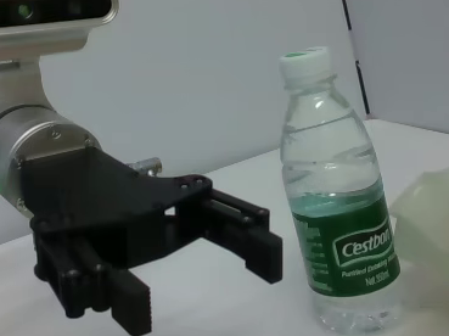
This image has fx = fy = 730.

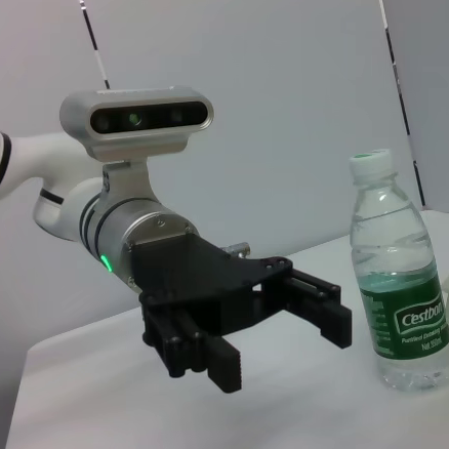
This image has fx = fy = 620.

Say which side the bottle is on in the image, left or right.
Right

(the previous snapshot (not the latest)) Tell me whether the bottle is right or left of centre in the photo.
Right

